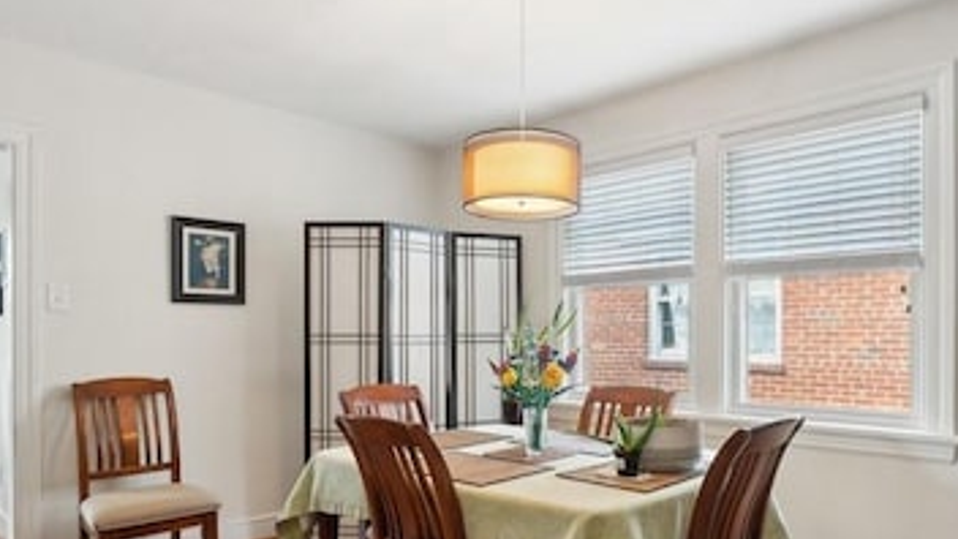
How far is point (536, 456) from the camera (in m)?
2.45
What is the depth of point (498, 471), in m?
2.23
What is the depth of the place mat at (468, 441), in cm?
280.7
